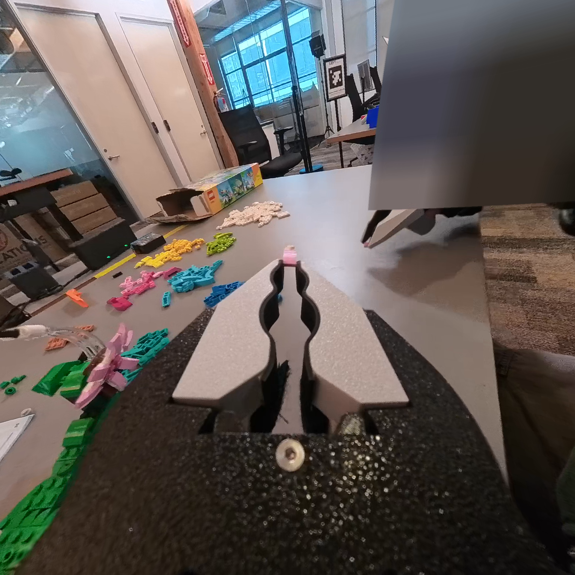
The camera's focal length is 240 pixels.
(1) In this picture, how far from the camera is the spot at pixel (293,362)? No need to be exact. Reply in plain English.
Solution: Measured from the camera, the spot at pixel (293,362) is 20 cm away.
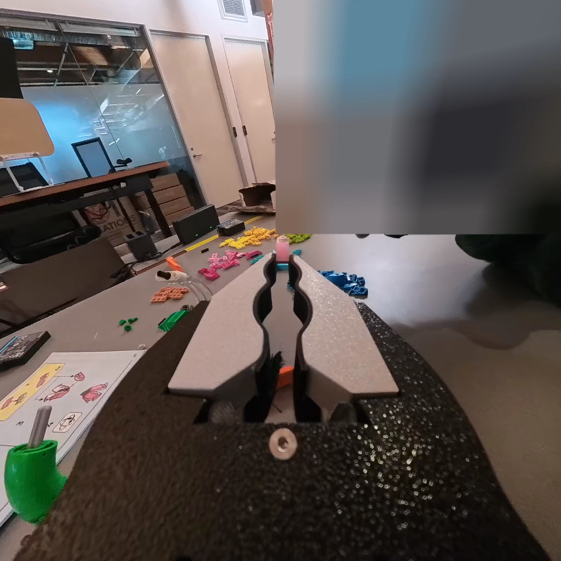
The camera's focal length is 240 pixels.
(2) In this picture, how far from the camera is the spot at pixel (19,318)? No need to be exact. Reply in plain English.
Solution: Measured from the camera, the spot at pixel (19,318) is 42 cm away.
